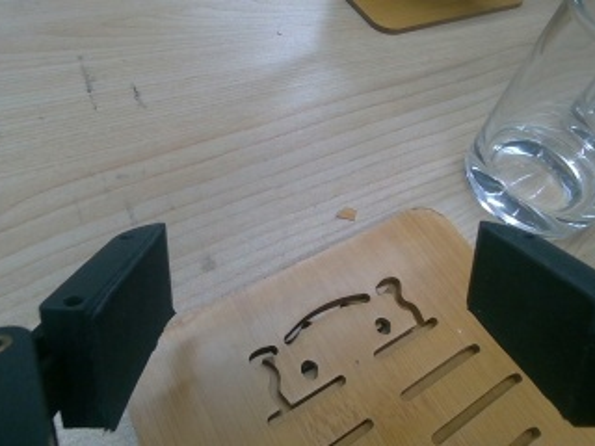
Taking depth into account, what's the distance between the spot at (441, 225) and the spot at (253, 359)?
about 97 mm
Taking depth into account, what's the distance between the coaster near (369, 344) and the spot at (540, 71)?
about 120 mm
Taking depth into account, what's the distance between the spot at (365, 274) and the spot at (298, 255)?
about 28 mm
